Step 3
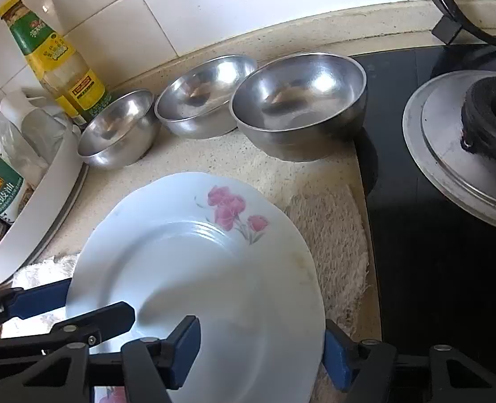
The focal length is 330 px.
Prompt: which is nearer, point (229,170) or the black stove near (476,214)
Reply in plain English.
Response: The black stove near (476,214), by the look of it.

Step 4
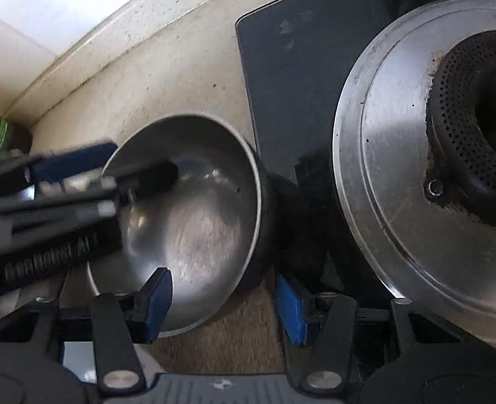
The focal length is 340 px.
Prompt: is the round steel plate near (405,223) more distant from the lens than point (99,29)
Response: no

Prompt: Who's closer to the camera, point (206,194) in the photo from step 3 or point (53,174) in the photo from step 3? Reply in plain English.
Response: Point (206,194) in the photo from step 3 sits closer.

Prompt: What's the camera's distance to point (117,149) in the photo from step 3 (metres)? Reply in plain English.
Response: Maybe 0.329 meters.

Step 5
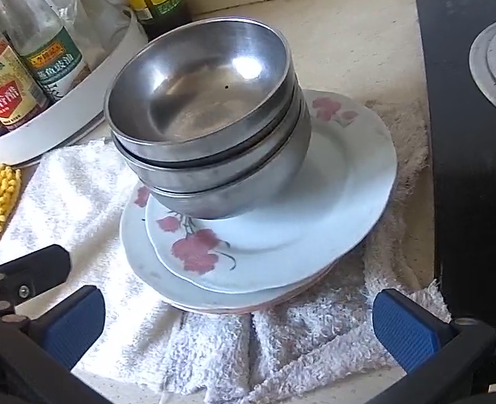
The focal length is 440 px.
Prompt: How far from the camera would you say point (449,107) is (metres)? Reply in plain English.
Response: About 0.319 meters.

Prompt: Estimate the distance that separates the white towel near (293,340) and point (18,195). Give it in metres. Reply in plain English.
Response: It comes to 0.365 meters.

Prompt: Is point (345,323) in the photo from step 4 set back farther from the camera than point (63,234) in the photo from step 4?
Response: no

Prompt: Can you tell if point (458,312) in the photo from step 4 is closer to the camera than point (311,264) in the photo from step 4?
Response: yes

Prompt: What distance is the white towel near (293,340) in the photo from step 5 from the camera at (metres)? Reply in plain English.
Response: Estimated at 0.240 meters.

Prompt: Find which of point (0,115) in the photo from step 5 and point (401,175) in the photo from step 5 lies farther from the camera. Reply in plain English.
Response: That would be point (0,115) in the photo from step 5.

